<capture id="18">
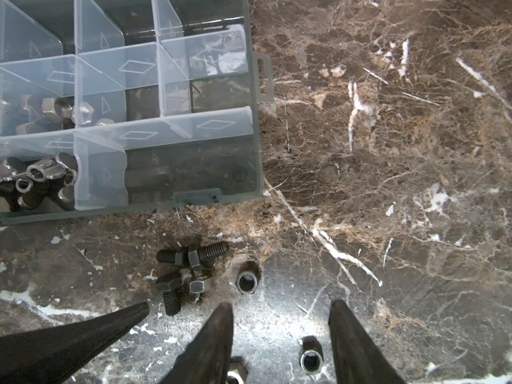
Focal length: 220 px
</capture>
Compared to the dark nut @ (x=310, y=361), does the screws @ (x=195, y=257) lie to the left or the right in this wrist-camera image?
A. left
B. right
A
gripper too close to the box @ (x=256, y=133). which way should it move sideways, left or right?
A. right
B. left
A
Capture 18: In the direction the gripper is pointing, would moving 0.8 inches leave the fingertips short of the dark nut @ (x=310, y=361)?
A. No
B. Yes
B
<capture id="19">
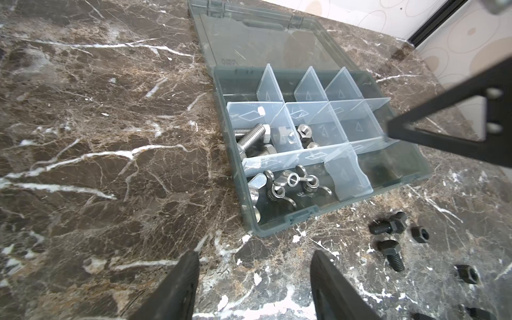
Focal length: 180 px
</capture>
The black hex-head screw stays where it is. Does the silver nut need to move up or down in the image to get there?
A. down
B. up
A
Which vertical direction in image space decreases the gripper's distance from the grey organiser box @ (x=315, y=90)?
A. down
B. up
B
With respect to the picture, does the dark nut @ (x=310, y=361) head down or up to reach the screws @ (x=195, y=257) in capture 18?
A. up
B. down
A
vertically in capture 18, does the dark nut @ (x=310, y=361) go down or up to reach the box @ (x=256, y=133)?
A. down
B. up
B
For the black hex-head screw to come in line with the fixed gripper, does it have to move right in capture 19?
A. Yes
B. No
B
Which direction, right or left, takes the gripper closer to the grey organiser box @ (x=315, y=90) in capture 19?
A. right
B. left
A
